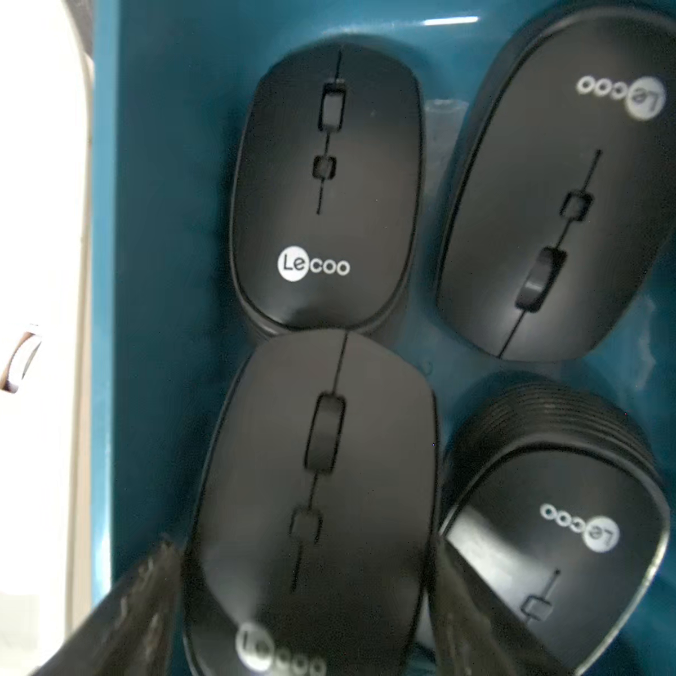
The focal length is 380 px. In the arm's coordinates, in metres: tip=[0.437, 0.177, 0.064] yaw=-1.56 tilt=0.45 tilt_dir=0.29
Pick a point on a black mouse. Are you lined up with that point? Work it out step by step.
Black mouse: at (306, 561)
Going straight down, the gripper lands at: (309, 554)
Error right in the image ≈ 0.001 m
Error up in the image ≈ 0.006 m
Image right, in the arm's axes = (cos(yaw), sin(yaw)) = (cos(-1.56), sin(-1.56)) = (0.011, -1.000)
Image up, in the arm's axes = (-sin(yaw), cos(yaw)) = (1.000, 0.011)
Move = error right * image right + error up * image up = 0.001 * (0.011, -1.000) + 0.006 * (1.000, 0.011) = (0.006, -0.001) m
New position = tip + move = (0.437, 0.177) + (0.006, -0.001) = (0.443, 0.176) m
Distance to move = sqrt(0.006^2 + (-0.001)^2) = 0.006 m
Lined up (within 0.02 m)? 0.006 < 0.02, so yes
